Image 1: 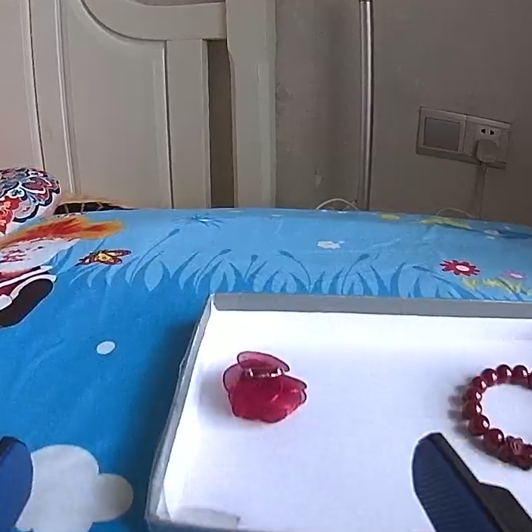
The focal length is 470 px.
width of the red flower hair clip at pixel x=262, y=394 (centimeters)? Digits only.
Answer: 4.1
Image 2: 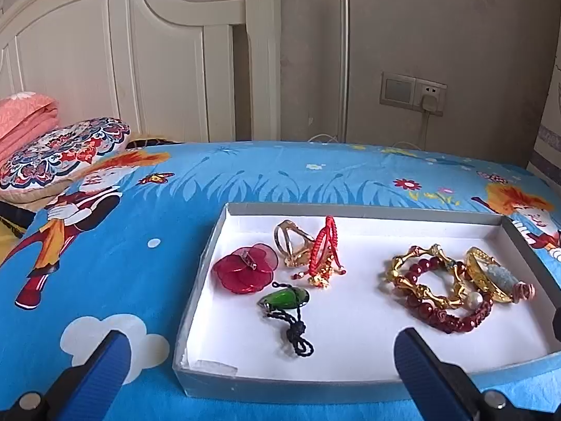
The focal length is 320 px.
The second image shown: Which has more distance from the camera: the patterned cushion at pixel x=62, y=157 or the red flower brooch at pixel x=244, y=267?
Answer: patterned cushion
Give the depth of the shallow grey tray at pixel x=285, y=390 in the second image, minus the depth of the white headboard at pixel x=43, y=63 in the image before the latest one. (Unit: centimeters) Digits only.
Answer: -69.3
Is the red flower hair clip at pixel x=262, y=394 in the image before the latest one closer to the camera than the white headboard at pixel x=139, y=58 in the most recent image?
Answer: Yes.
